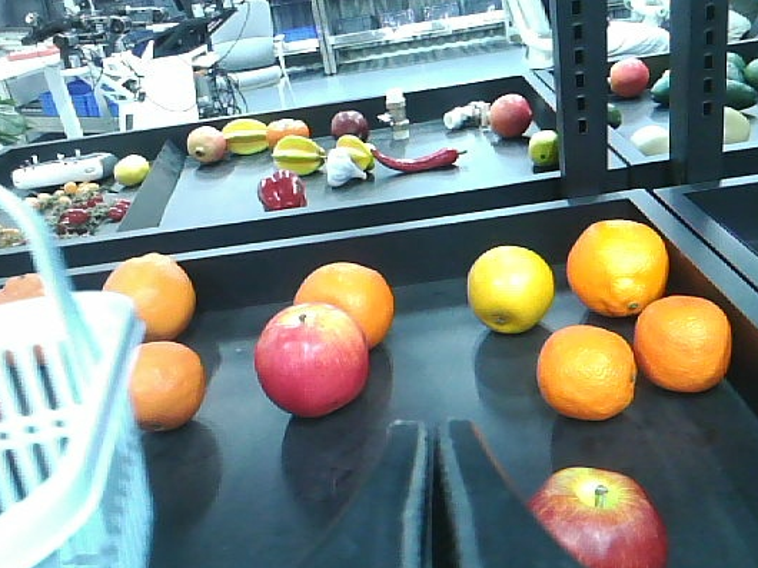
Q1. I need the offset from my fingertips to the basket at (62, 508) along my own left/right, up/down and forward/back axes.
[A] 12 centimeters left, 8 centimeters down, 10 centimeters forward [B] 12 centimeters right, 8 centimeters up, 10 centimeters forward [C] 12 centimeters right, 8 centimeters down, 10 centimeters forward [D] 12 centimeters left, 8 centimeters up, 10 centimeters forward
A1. [A]

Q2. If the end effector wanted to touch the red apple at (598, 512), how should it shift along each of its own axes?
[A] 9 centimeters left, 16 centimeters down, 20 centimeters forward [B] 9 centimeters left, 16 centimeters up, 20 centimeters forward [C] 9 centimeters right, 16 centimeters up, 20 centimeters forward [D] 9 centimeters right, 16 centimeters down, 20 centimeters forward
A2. [D]

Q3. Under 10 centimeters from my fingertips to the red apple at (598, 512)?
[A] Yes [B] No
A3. [B]

